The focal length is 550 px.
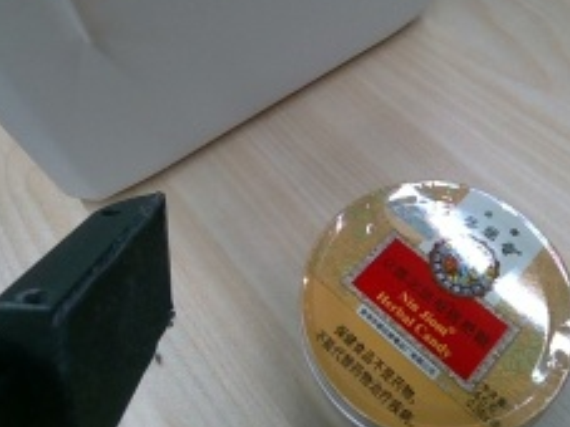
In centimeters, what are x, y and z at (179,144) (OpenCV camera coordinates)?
(-3.4, -2.3, 18.0)

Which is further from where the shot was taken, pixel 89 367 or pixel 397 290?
pixel 397 290

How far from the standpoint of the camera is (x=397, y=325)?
133 millimetres

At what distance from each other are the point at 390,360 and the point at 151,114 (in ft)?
0.318

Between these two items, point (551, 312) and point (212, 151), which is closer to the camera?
point (551, 312)

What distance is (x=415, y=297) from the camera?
0.136 m

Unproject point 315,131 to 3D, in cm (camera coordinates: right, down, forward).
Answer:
(1.1, -2.9, 19.4)

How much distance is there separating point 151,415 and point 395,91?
13.5 centimetres

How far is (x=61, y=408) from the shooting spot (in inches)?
2.65

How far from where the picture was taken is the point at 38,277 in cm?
7.0

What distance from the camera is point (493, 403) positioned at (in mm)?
122

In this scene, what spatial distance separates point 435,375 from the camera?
12.6 centimetres

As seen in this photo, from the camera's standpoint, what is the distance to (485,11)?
0.709ft

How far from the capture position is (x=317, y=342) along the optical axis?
13.4 cm

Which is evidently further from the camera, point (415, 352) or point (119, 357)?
point (415, 352)

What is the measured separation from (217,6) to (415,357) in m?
0.105

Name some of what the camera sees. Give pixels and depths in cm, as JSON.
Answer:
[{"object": "tin", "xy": [440, 317], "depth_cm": 13.3}]

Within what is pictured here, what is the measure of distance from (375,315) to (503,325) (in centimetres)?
3.1
